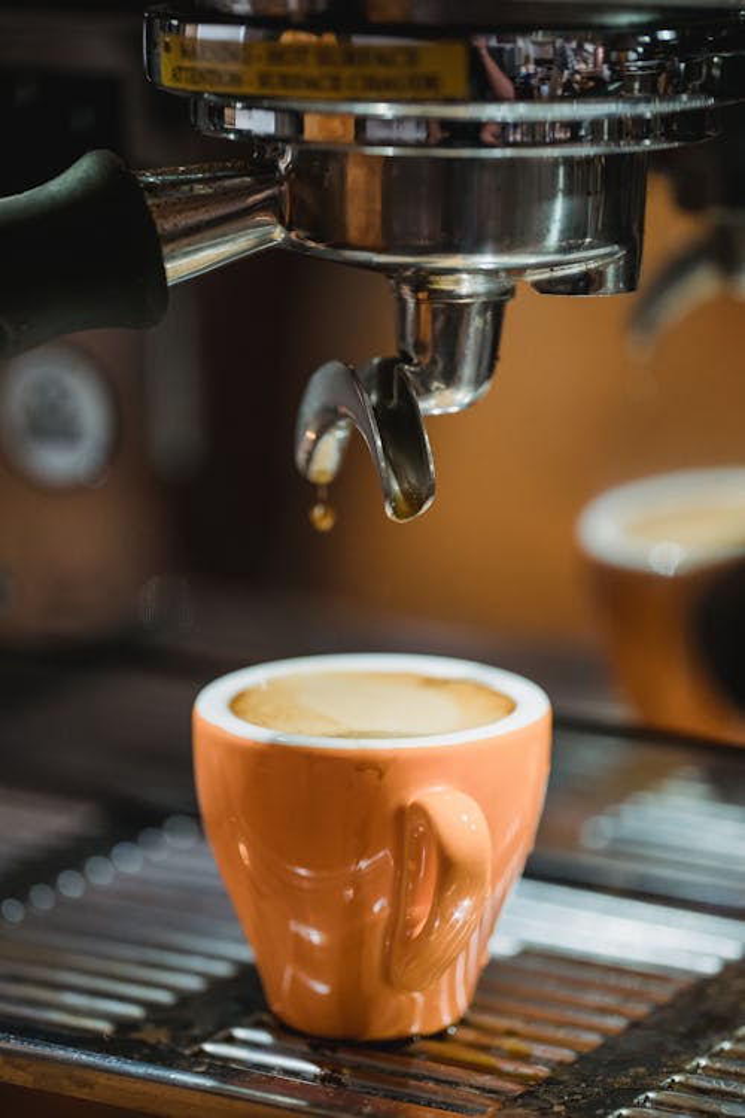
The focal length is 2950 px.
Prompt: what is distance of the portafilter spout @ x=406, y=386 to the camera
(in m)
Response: 0.534 m.

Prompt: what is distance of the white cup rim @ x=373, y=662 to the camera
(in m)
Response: 0.601 m.

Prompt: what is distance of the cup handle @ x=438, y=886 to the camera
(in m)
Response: 0.537 m.

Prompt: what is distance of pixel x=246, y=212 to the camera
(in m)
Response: 0.525 m.

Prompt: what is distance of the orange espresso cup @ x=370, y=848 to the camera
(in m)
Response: 0.543 m.

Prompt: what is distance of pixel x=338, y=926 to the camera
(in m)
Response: 0.552 m.

